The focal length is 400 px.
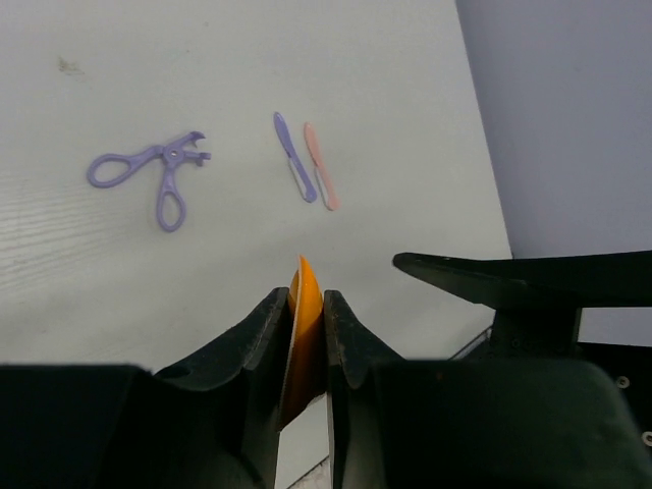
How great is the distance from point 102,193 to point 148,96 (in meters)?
0.098

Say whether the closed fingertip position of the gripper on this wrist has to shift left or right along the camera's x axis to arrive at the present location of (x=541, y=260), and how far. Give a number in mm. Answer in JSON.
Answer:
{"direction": "right", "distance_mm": 106}

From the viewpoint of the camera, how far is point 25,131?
0.297m

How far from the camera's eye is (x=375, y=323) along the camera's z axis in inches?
19.84

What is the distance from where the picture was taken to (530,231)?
74.8 centimetres

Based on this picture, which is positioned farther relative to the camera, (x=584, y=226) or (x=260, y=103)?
(x=584, y=226)

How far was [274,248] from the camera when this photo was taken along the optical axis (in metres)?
0.422

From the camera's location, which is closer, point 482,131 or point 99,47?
point 99,47

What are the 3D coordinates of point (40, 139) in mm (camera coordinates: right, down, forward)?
(-216, -86, 302)

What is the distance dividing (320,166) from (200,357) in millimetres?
400

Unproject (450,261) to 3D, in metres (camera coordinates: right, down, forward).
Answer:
(0.062, 0.005, 0.193)

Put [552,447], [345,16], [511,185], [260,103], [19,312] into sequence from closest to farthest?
[552,447] < [19,312] < [260,103] < [345,16] < [511,185]

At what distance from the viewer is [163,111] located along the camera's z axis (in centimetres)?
36.0

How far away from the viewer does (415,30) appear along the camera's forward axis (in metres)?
0.595

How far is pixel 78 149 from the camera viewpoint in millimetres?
318

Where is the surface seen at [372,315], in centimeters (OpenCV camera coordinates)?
(6.3, 8.1, 50.2)

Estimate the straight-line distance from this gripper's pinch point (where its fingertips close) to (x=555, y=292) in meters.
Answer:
0.113

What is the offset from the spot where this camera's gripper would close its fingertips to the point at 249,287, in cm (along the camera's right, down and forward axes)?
(-6.8, 2.0, 25.1)

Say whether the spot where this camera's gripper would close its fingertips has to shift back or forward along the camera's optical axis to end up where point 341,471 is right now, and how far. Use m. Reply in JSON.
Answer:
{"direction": "back", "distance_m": 0.074}

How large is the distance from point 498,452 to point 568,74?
2.528ft

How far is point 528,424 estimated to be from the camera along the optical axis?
0.101 feet

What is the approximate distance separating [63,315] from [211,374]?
296mm

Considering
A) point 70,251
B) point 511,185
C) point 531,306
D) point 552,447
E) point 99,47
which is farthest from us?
point 511,185

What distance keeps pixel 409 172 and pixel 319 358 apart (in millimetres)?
473

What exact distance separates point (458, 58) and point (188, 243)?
0.559 meters

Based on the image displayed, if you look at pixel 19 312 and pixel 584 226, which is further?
pixel 584 226

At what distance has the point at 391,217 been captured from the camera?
535 mm
